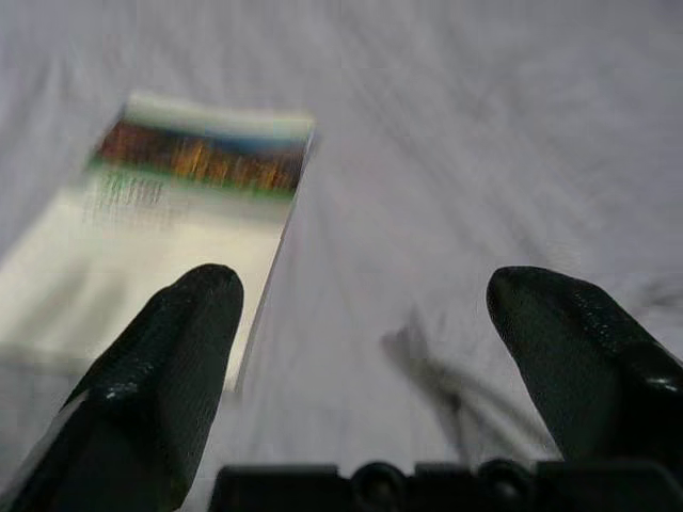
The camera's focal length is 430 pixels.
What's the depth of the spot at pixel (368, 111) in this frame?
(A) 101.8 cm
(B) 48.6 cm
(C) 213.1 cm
B
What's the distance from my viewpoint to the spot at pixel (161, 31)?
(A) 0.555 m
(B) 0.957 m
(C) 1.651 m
A
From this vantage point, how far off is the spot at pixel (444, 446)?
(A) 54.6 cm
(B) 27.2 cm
B
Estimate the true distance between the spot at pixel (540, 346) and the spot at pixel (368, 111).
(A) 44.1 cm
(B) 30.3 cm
A
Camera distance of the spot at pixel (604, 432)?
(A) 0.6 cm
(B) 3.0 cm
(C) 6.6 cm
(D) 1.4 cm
C
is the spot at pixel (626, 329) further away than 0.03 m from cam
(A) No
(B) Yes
B
